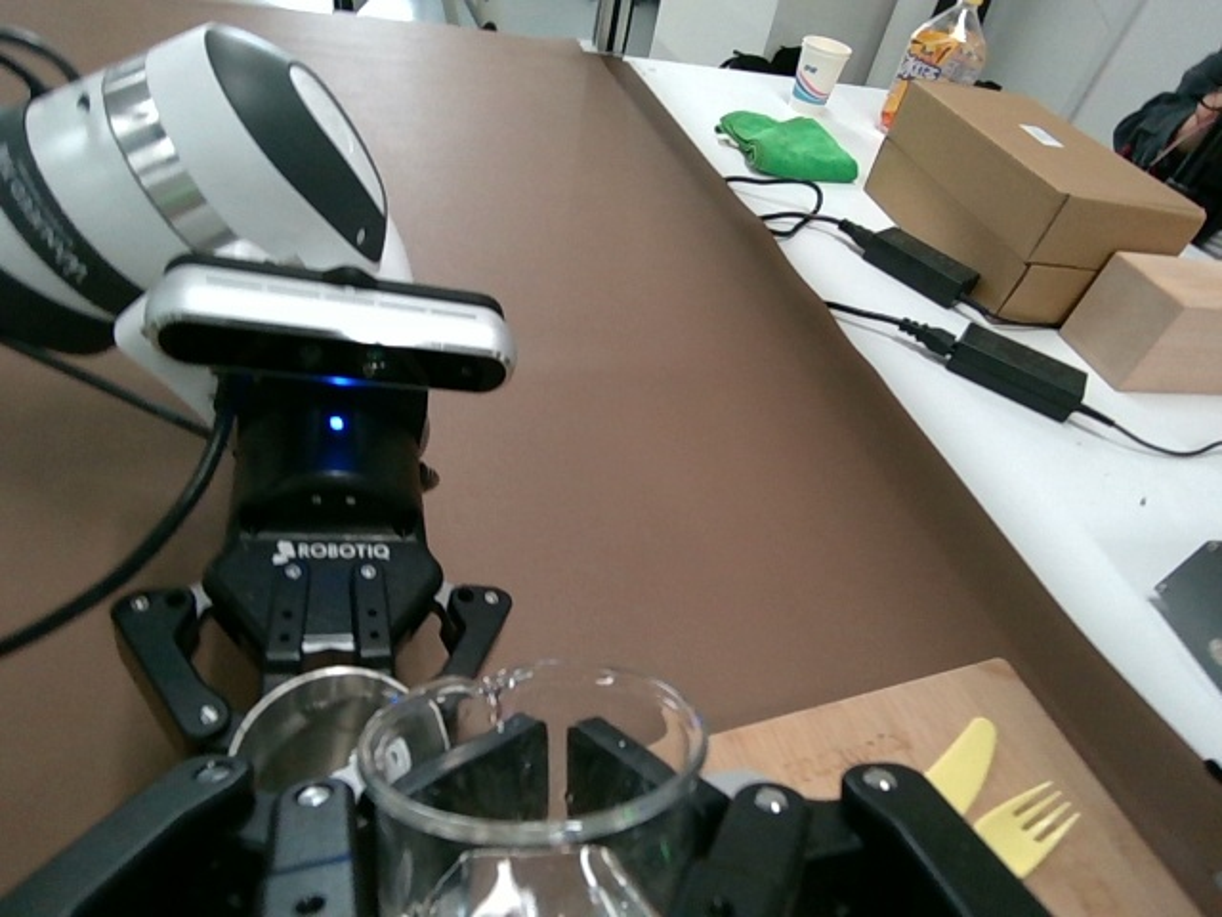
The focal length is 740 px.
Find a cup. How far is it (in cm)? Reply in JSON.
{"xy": [531, 788], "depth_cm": 13.4}
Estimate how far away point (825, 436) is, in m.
0.534
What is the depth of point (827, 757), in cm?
33.4
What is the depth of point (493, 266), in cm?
61.0
